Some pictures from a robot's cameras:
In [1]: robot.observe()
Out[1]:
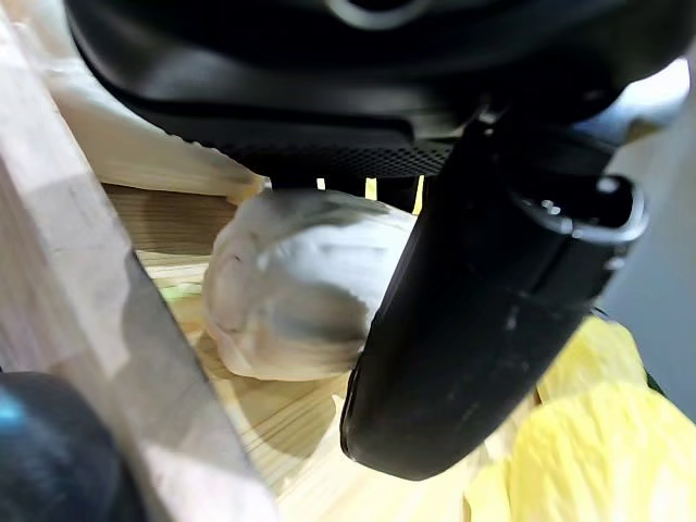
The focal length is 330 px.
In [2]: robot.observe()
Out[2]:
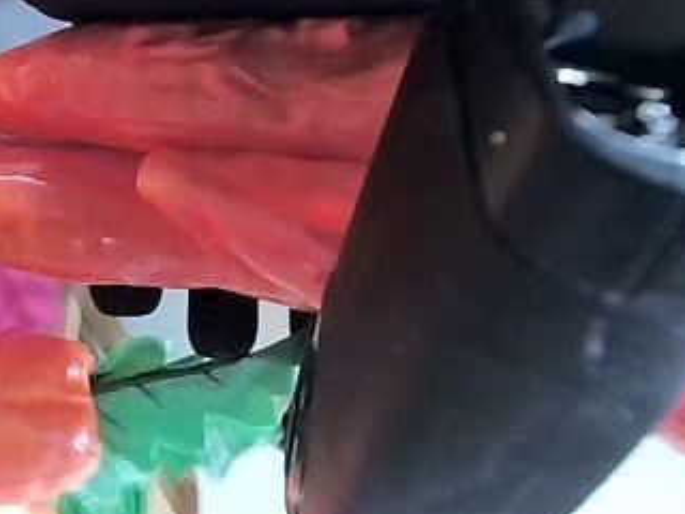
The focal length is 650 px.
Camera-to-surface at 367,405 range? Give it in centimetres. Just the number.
7.7

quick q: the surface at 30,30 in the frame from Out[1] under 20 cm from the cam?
Yes

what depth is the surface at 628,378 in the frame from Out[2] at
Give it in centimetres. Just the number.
6.7

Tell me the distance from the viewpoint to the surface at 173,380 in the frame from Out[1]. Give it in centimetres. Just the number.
6.5

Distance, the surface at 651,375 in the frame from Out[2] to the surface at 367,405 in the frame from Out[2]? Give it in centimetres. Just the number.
2.9

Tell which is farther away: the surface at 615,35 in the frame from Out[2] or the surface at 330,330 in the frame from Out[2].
surface at 330,330 in the frame from Out[2]

